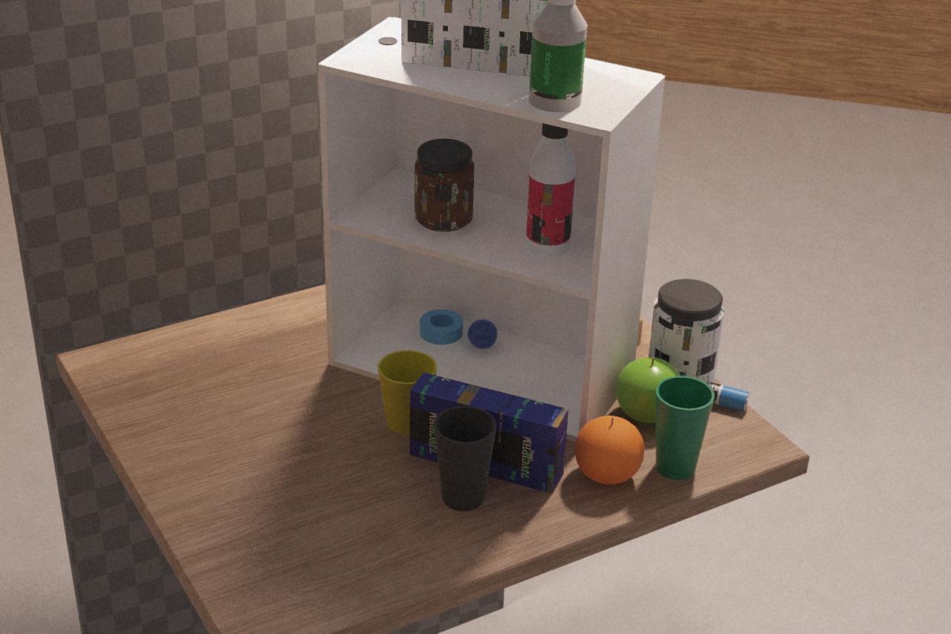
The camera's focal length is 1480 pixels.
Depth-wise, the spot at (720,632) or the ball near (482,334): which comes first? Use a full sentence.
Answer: Between the ball near (482,334) and the spot at (720,632), the nearer to the camera turns out to be the ball near (482,334).
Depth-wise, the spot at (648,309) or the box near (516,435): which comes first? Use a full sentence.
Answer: Between the box near (516,435) and the spot at (648,309), the nearer to the camera turns out to be the box near (516,435).
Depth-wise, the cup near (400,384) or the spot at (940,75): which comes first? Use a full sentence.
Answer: Between the spot at (940,75) and the cup near (400,384), the nearer to the camera turns out to be the cup near (400,384).
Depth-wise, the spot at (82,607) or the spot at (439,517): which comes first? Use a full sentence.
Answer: Between the spot at (439,517) and the spot at (82,607), the nearer to the camera turns out to be the spot at (439,517).
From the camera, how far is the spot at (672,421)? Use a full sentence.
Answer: The scene depth at the spot at (672,421) is 1.70 metres.
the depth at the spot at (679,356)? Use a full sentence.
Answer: In camera coordinates, the spot at (679,356) has a depth of 1.85 metres.
